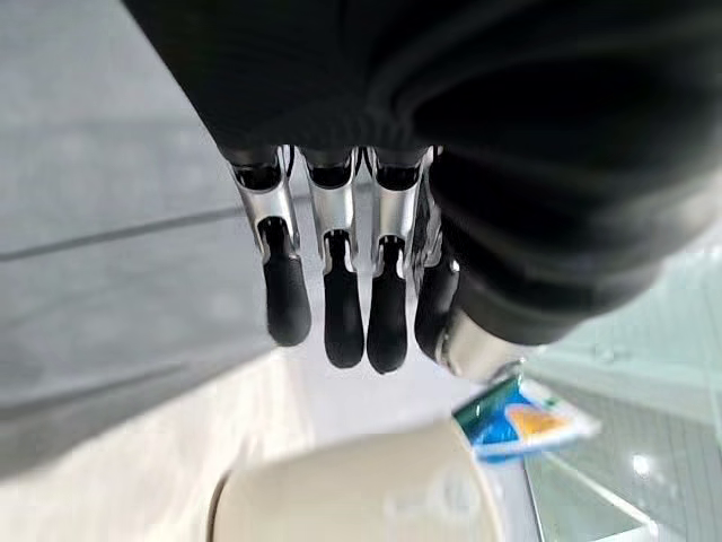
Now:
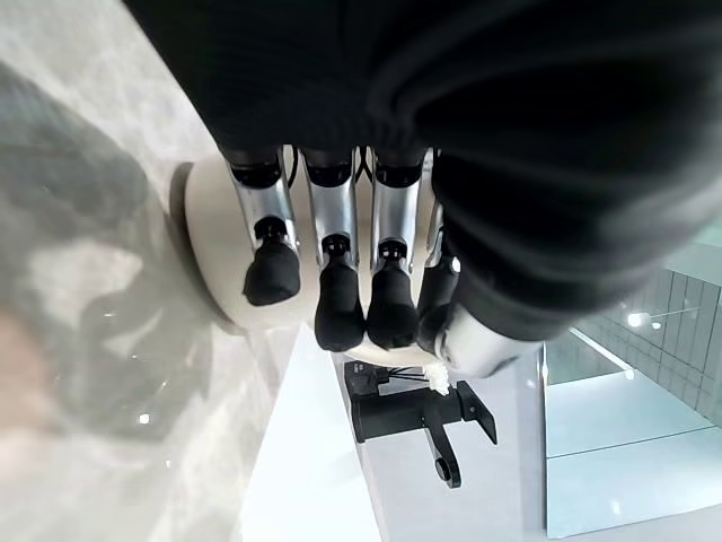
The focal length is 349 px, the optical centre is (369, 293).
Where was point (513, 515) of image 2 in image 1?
out of view
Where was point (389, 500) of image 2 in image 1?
out of view
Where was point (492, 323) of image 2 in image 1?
on the gripper
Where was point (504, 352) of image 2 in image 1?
on the gripper
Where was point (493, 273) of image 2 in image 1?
on the gripper
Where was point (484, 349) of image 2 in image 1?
on the gripper
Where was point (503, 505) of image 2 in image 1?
out of view
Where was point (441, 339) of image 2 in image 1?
on the gripper
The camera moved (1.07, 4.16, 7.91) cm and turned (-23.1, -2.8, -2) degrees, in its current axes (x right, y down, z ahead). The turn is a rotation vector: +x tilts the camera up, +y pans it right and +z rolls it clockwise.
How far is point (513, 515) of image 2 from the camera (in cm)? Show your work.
Match in image 1: out of view, so can't triangulate
Depth ~ 68.3 cm
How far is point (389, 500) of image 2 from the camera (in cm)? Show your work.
Match in image 1: out of view, so can't triangulate
Depth ~ 63.5 cm
